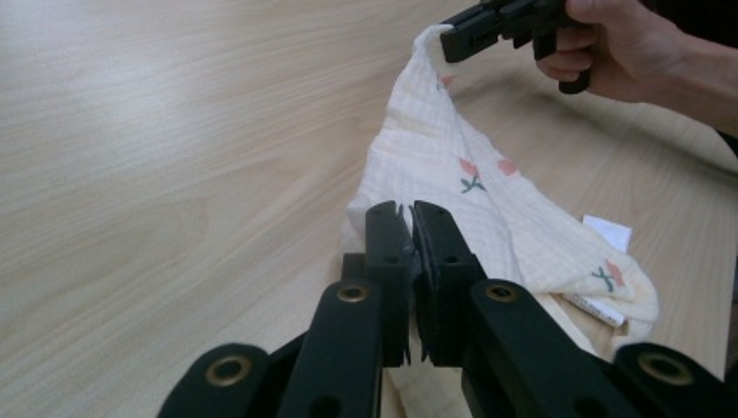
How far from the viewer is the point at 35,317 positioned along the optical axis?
0.473 ft

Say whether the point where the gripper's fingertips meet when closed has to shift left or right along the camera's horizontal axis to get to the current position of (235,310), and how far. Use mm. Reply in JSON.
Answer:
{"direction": "left", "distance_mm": 68}

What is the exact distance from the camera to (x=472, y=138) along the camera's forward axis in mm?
277

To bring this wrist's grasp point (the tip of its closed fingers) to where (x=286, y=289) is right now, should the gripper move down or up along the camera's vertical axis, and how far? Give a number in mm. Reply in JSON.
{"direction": "down", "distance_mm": 30}

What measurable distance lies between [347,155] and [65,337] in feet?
0.54

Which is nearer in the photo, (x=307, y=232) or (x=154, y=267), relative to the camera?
(x=154, y=267)

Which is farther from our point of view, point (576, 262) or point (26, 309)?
point (576, 262)

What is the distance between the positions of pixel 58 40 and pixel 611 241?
0.39 metres

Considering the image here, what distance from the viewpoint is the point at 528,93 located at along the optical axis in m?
0.36

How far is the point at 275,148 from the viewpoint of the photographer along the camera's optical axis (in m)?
0.23

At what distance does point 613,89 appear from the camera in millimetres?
319

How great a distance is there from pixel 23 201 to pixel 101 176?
3.2 centimetres

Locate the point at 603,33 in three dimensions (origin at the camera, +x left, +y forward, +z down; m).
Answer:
(-0.178, 0.286, -0.134)

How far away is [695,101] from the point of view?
0.29 metres

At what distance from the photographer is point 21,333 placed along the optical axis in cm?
14.0

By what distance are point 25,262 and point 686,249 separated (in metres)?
0.38

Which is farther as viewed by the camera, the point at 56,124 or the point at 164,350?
the point at 56,124

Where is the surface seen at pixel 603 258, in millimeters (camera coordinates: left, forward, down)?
(-139, 224, 29)

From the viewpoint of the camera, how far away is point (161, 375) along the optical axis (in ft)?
0.47

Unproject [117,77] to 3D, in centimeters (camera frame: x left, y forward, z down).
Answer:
(16.1, 23.9, -8.4)

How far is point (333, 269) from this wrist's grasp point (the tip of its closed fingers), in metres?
0.08

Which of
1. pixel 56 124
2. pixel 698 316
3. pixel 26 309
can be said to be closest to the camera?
pixel 26 309

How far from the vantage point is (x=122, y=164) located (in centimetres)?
19.8

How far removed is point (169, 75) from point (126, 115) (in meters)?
0.05

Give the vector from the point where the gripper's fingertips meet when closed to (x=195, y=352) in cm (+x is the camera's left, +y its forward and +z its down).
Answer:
(7.9, 3.6, 5.0)

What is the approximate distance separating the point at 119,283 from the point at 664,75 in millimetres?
378

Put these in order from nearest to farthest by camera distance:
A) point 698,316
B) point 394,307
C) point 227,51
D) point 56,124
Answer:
point 394,307
point 56,124
point 698,316
point 227,51
